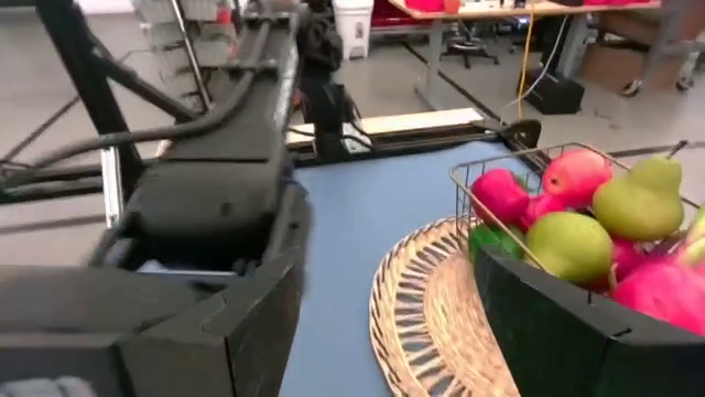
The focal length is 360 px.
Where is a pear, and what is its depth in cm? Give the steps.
Pixel: (637, 204)
Edge pixels: (638, 162), (638, 240)
Apparent size = 240 - 162 = 78 px
Real size ≈ 7.8 cm
Distance = focal length · real size / apparent size = 360 · 7.8 / 78 = 36.0 cm
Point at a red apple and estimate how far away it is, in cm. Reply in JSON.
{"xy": [578, 171], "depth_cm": 41.5}
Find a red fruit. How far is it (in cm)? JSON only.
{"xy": [544, 204], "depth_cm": 42.3}
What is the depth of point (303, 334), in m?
0.397
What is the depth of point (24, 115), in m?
2.764
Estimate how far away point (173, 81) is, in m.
2.333
